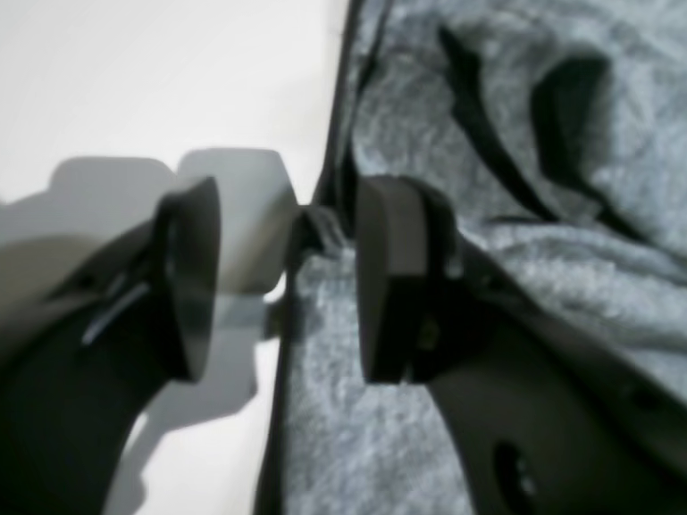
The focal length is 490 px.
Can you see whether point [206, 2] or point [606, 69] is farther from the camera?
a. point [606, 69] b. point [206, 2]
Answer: a.
